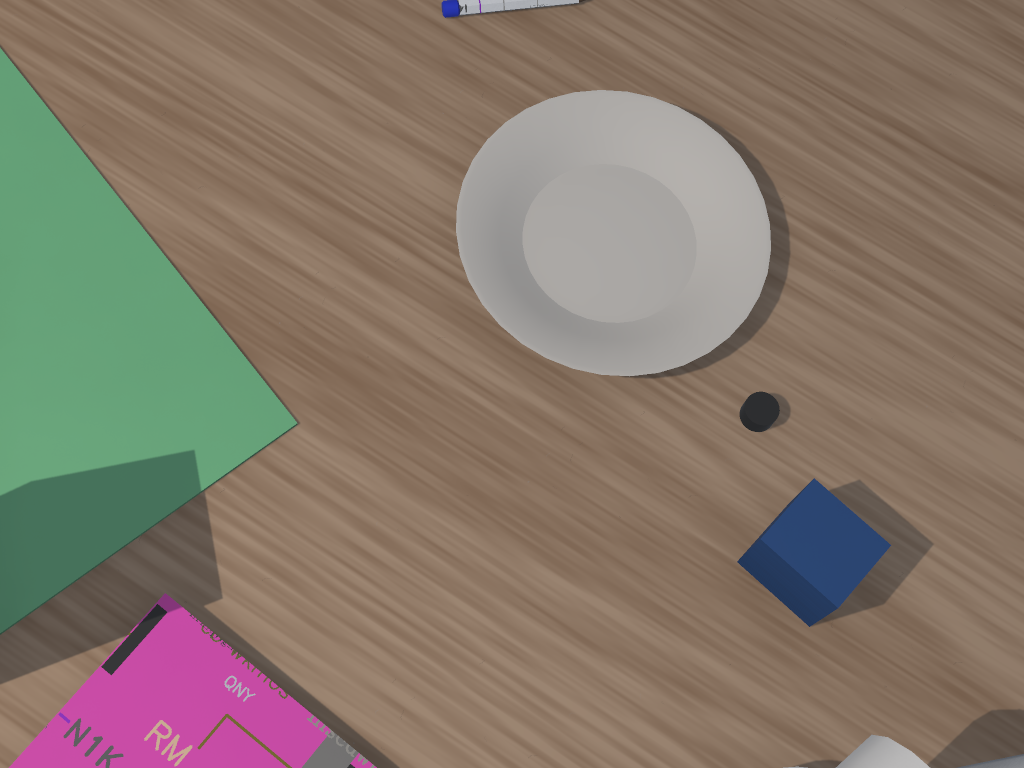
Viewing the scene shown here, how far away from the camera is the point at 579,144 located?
2.597ft

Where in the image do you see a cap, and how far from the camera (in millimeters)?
(759, 411), 741 millimeters

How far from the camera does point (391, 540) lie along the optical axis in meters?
0.712

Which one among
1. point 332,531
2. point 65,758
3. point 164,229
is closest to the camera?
point 65,758

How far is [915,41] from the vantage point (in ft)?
2.778

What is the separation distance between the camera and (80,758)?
65.0cm

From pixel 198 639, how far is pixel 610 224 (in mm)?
315

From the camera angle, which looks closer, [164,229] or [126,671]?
[126,671]

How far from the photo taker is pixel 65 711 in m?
0.657

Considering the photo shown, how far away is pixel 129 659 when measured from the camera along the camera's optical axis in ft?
2.190

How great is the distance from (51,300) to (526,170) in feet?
0.873

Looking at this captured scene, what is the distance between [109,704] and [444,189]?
326 millimetres

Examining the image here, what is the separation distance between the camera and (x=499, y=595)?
2.320ft

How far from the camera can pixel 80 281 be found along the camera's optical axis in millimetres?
745

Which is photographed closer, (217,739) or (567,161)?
(217,739)

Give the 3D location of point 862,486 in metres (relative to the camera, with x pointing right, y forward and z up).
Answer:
(0.186, 0.744, -0.055)

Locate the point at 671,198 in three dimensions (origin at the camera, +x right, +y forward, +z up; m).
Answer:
(0.090, 0.790, 0.105)
